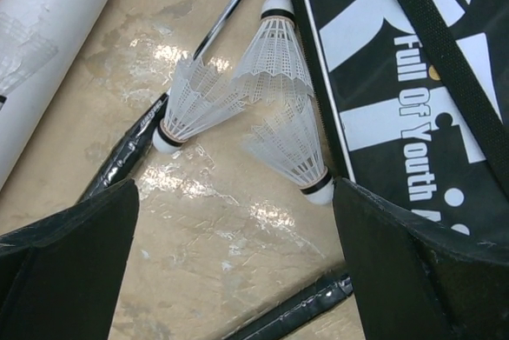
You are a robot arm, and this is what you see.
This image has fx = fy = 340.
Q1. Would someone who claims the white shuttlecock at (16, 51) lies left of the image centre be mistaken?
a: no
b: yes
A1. a

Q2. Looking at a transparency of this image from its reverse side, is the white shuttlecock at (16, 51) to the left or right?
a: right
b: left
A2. a

